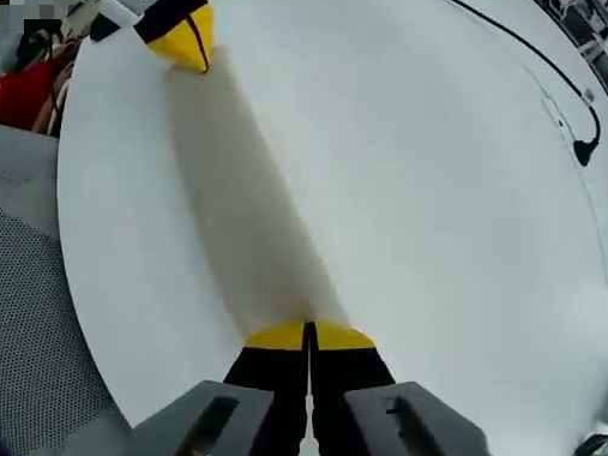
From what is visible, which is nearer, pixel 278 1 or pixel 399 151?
pixel 399 151

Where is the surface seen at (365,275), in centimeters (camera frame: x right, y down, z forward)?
(3.9, 3.1, 15.8)

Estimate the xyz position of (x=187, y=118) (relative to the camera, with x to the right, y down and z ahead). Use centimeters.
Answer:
(-9.4, -8.7, 17.6)

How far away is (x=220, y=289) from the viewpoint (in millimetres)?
156

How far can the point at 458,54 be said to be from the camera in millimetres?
192

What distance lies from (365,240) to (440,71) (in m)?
0.187

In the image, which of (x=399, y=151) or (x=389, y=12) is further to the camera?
(x=389, y=12)

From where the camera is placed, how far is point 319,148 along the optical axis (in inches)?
6.75

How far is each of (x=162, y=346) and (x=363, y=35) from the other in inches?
12.73

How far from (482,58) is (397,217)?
0.807 ft

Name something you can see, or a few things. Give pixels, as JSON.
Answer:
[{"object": "grey mesh chair", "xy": [2, 324]}]

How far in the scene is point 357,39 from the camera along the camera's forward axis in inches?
7.54

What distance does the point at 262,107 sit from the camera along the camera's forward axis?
0.177 metres

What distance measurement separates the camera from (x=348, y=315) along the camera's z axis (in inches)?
6.05

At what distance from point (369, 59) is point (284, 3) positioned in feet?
0.437

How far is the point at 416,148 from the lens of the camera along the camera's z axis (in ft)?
0.564

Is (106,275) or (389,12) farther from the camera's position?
(389,12)

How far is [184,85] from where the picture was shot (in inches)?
7.20
